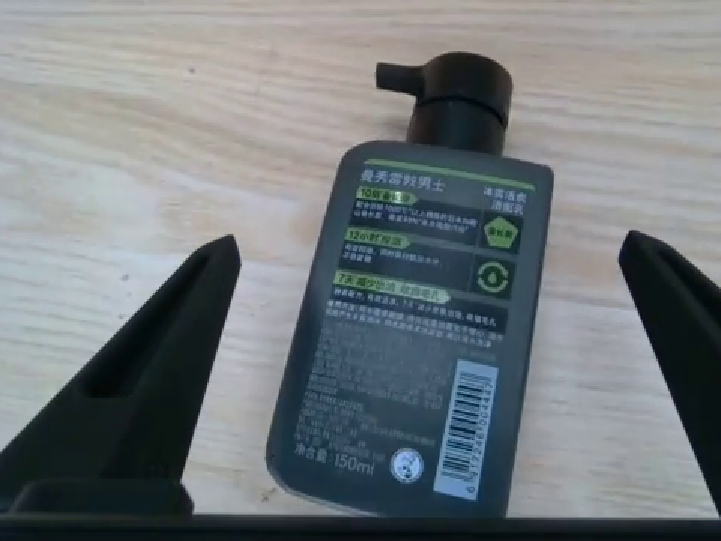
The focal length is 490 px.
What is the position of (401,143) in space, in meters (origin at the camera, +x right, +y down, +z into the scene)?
(0.012, -0.038, 0.144)

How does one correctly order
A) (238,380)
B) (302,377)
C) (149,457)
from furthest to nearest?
(238,380), (302,377), (149,457)

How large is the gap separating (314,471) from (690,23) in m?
0.228

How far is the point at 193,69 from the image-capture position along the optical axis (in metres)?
0.221

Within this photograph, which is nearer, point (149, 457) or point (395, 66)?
point (149, 457)

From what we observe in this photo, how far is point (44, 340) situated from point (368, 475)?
144 mm

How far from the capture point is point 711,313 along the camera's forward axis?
0.291ft

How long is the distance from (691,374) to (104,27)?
27.0cm

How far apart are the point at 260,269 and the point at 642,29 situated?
0.187 meters

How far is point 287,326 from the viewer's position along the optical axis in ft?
0.589

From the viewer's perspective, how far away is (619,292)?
0.161m

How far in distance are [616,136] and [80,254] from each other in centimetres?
21.5

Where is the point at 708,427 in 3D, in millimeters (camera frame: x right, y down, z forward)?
(63, 29, 83)

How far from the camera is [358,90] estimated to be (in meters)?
0.206

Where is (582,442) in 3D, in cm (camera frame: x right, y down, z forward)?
(7.1, 5.5, 15.0)

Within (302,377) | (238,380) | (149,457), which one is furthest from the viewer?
(238,380)

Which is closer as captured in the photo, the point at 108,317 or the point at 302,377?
the point at 302,377

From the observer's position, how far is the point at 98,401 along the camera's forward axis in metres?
0.076

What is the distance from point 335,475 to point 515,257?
7.2 centimetres

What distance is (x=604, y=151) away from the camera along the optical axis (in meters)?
0.178

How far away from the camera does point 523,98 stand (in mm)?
193

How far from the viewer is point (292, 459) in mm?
123
